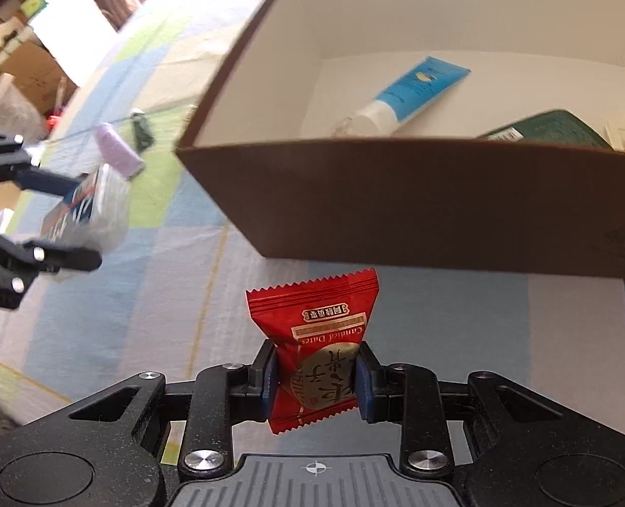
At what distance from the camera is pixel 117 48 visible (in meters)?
0.59

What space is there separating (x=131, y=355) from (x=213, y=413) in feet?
0.79

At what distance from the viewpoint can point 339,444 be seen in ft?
0.67

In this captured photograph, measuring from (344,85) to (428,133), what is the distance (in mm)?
106

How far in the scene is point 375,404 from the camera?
93mm

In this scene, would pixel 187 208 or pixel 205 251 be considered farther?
pixel 187 208

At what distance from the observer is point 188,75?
17.54 inches

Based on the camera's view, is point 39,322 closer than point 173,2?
Yes

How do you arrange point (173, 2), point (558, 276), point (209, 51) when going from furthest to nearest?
point (173, 2) → point (209, 51) → point (558, 276)

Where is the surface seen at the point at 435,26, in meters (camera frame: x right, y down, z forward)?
(0.118, -0.221, 0.308)

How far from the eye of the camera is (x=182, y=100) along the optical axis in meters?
0.42

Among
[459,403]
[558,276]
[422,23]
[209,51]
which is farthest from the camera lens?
[209,51]

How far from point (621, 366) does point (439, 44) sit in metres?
0.33

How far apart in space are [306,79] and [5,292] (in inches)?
11.92

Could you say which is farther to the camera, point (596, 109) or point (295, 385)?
point (596, 109)

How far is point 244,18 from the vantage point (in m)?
0.48

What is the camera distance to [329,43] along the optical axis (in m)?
0.35

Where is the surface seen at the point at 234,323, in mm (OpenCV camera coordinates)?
(-55, 49, 261)

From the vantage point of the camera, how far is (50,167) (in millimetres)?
463

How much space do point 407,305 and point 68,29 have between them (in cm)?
145.9

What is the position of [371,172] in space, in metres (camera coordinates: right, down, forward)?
(0.026, -0.035, 0.162)

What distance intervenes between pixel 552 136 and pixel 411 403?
0.23 m

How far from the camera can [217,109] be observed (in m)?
0.20
